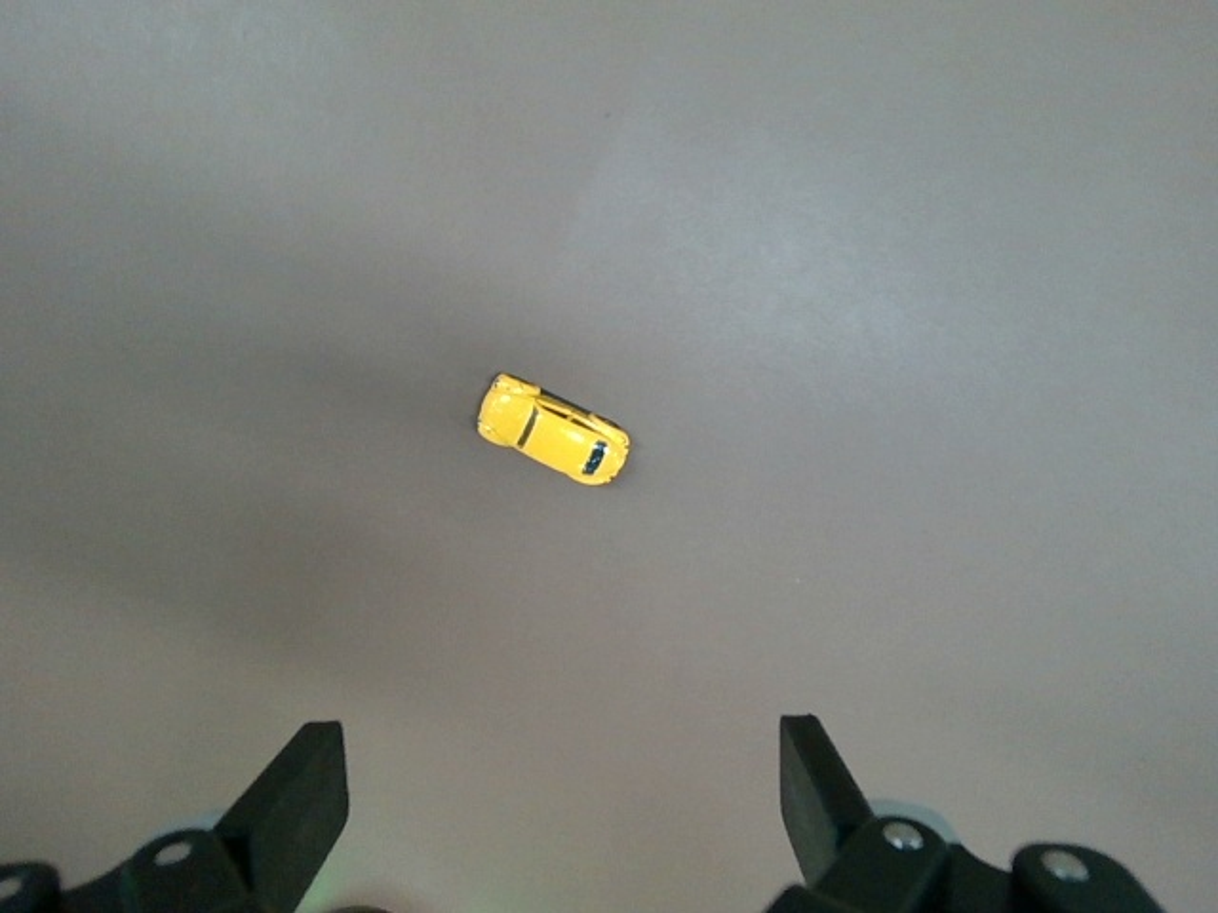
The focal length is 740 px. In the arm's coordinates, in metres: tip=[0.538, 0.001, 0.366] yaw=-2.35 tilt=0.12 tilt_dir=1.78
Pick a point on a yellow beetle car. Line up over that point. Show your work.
Yellow beetle car: at (526, 419)
Spot straight below the gripper: (627, 433)
Gap right in the image ≈ -0.066 m
Gap up in the image ≈ 0.014 m
Image right, in the arm's axes = (cos(yaw), sin(yaw)) = (cos(-2.35), sin(-2.35)) = (-0.703, -0.711)
Image up, in the arm's axes = (-sin(yaw), cos(yaw)) = (0.711, -0.703)
Move = gap right × image right + gap up × image up = -0.066 × (-0.703, -0.711) + 0.014 × (0.711, -0.703) = (0.056, 0.037) m
New position = tip + move = (0.538, 0.001) + (0.056, 0.037) = (0.594, 0.038) m
Distance to move = √(0.056² + 0.037²) = 0.067 m
Lined up to begin with (within 0.02 m)? 0.067 ≥ 0.02, so no
